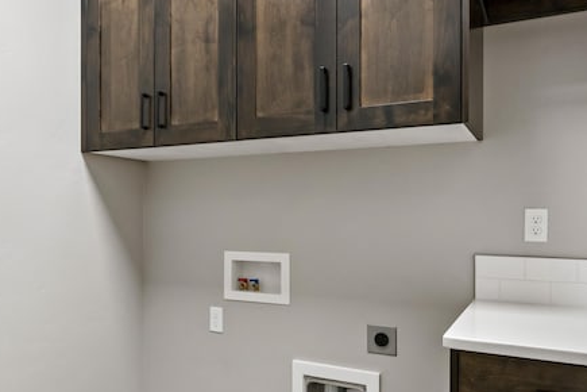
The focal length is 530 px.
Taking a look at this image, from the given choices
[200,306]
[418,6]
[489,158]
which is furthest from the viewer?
[200,306]

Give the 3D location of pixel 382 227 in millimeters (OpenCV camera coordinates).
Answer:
(336, 122, 2020)

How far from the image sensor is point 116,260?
2.36m

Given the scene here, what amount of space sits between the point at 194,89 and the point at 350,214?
29.8 inches

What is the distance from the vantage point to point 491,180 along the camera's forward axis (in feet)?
6.12

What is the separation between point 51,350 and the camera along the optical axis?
2.03 meters

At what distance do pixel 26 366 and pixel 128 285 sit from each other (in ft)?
1.99

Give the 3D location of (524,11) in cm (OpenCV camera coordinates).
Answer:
(74, -59, 179)

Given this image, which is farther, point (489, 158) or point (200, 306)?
point (200, 306)

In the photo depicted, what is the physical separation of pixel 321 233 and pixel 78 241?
1.02m

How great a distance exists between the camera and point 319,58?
5.58 feet

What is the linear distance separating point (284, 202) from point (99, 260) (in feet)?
2.81

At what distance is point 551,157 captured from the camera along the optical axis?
5.87ft

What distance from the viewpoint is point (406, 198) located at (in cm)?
199

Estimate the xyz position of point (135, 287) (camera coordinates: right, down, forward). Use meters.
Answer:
(-0.76, 0.44, 2.48)

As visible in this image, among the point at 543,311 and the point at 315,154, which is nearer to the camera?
the point at 543,311

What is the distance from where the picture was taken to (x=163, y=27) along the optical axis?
1987 mm

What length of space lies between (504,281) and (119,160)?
5.49ft

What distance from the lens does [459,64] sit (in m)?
1.52

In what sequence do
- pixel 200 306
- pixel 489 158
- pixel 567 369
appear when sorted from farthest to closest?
pixel 200 306 > pixel 489 158 > pixel 567 369

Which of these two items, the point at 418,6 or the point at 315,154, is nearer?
the point at 418,6

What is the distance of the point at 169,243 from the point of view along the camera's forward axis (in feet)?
8.09

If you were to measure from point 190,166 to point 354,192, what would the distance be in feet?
2.64
